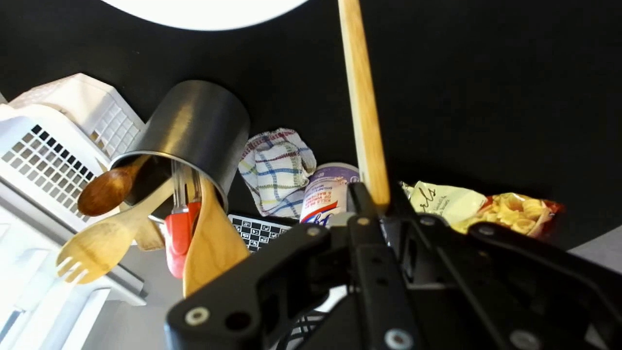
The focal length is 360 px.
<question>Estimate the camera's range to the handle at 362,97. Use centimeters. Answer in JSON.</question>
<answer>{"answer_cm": 16.7}</answer>
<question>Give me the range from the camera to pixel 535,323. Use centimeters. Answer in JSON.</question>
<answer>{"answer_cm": 7.3}</answer>
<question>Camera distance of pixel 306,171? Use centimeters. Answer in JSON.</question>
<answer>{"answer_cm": 57.7}</answer>
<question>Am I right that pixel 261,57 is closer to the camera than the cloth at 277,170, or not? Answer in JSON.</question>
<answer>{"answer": true}</answer>
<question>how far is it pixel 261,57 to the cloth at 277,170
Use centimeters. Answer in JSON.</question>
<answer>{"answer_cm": 19.4}</answer>
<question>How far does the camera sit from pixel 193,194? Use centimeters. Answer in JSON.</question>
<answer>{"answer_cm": 46.7}</answer>
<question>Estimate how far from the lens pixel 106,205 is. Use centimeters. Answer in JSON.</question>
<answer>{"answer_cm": 39.3}</answer>
